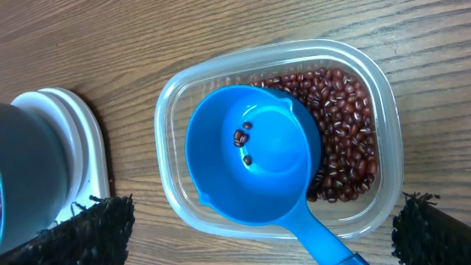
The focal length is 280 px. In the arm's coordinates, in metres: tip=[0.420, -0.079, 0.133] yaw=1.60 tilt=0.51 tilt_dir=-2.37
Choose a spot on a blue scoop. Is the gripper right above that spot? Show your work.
Blue scoop: at (253, 192)
Where the gripper would land: (310, 166)
Gap right in the image ≈ -0.046 m
Gap up in the image ≈ -0.029 m
Image right, in the arm's axes = (cos(yaw), sin(yaw)) = (cos(1.60), sin(1.60)) = (-0.029, 1.000)
Image up, in the arm's axes = (-sin(yaw), cos(yaw)) = (-1.000, -0.029)
Move = gap right × image right + gap up × image up = -0.046 × (-0.029, 1.000) + (-0.029) × (-1.000, -0.029) = (0.030, -0.045) m
New position = tip + move = (0.420, -0.079) + (0.030, -0.045) = (0.450, -0.124) m
Length of the move = √(0.030² + (-0.045)²) = 0.054 m
Lined up (within 0.02 m)? 0.054 ≥ 0.02, so no
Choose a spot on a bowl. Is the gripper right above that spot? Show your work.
Bowl: at (353, 217)
Where the gripper would land: (310, 166)
Gap right in the image ≈ 0.024 m
Gap up in the image ≈ -0.029 m
Image right, in the arm's axes = (cos(yaw), sin(yaw)) = (cos(1.60), sin(1.60)) = (-0.029, 1.000)
Image up, in the arm's axes = (-sin(yaw), cos(yaw)) = (-1.000, -0.029)
Move = gap right × image right + gap up × image up = 0.024 × (-0.029, 1.000) + (-0.029) × (-1.000, -0.029) = (0.028, 0.025) m
New position = tip + move = (0.420, -0.079) + (0.028, 0.025) = (0.448, -0.054) m
Length of the move = √(0.028² + 0.025²) = 0.038 m
Lined up (within 0.02 m)? 0.038 ≥ 0.02, so no
